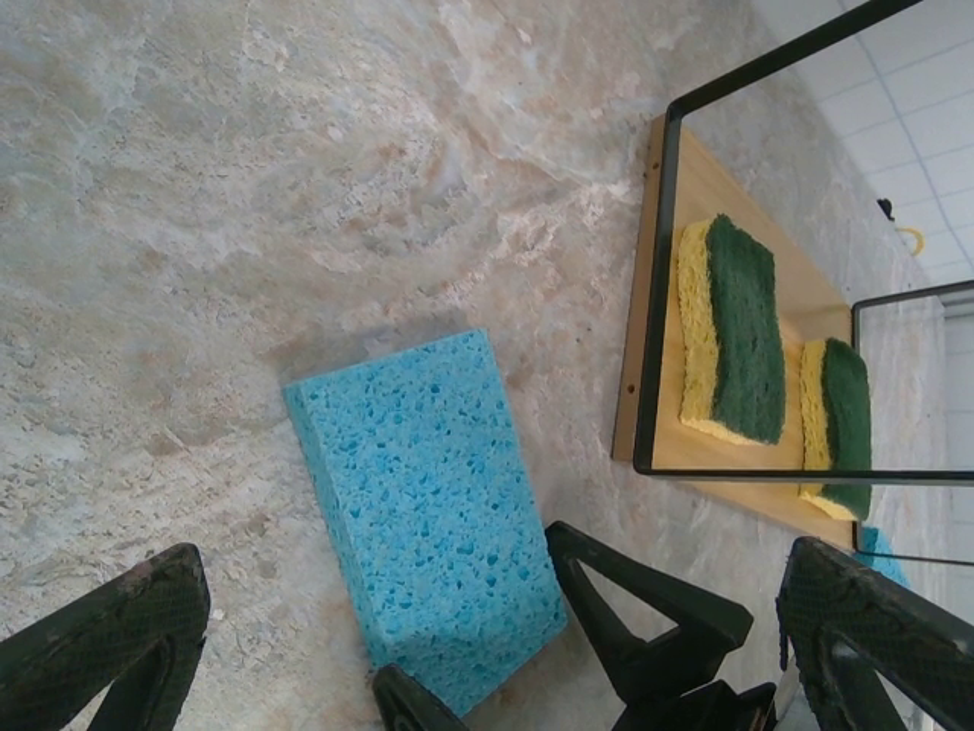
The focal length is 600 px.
When you look at this picture and think about how far things are from the camera, which would you say is nearer, the floor sponge near 725,270 or the light blue sponge near 407,437? -> light blue sponge
How far off is the light blue sponge near 407,437 from the floor sponge near 725,270 in inches? Digits only. -> 7.8
Whats the length of the light blue sponge near 407,437
I need it in inches. Digits only. -> 4.7
